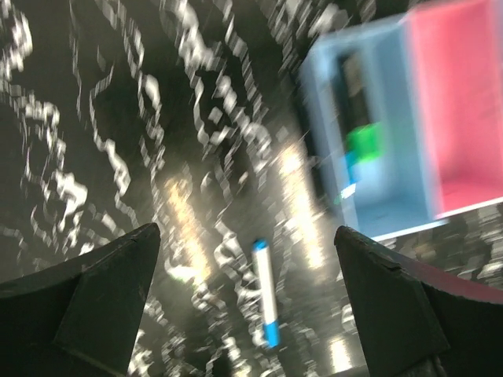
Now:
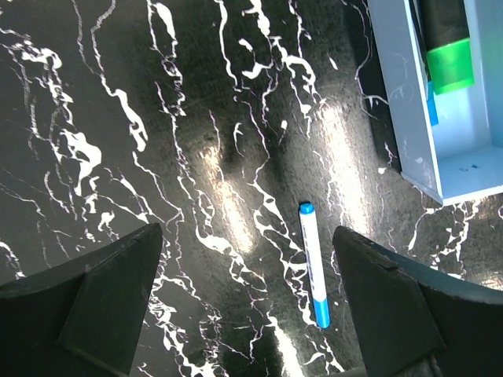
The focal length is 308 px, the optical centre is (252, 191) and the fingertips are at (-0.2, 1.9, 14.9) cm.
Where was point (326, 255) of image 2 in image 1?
[274, 284]
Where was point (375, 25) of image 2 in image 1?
[313, 108]
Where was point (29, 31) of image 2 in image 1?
[34, 88]
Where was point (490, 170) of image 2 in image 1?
[396, 218]
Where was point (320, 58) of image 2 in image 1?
[275, 125]
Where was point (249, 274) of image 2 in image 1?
[209, 301]
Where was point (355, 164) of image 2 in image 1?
[300, 210]
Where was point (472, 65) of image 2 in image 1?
[380, 141]
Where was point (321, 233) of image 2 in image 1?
[271, 265]
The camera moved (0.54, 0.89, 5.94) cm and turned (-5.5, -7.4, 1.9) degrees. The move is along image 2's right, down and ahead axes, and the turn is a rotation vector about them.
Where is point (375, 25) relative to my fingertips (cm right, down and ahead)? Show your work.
Match in image 1: (313, 108)
Lens distortion: small
Corrected for the turn = (313, 108) rotated by (5.5, 7.4, -1.9) degrees = (355, 69)
Disparity in y = 69 - 25 = 44 px
Pixels from centre = 69 - 191 = -122 px
Depth = (focal length × move down - pixels from centre × move ahead) / disparity = (308 × 0.89 - (-122) × 5.94) / 44 = (274.12 - (-724.68)) / 44 = 998.8 / 44 = 22.7 cm
Right of the camera ≈ 9.2 cm
Down from the camera ≈ -12.4 cm
Offset = (right, down, depth) - fingertips = (9.2, -12.4, 22.7) - (-0.2, 1.9, 14.9) = (9.4, -14.3, 7.8) cm
Between the fingers? no
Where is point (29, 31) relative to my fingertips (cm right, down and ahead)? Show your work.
Match in image 1: (34, 88)
Lens distortion: small
Corrected for the turn = (34, 88) rotated by (5.5, 7.4, -1.9) degrees = (79, 70)
Disparity in x = 79 - 29 = 50 px
Pixels from centre = 79 - 252 = -173 px
Depth = (focal length × move right - pixels from centre × move ahead) / disparity = (308 × 0.54 - (-173) × 5.94) / 50 = (166.32 - (-1027.62)) / 50 = 1193.94 / 50 = 23.9 cm
Right of the camera ≈ -17.6 cm
Down from the camera ≈ -12.5 cm
Offset = (right, down, depth) - fingertips = (-17.6, -12.5, 23.9) - (-0.2, 1.9, 14.9) = (-17.4, -14.4, 9.0) cm
Between the fingers? no
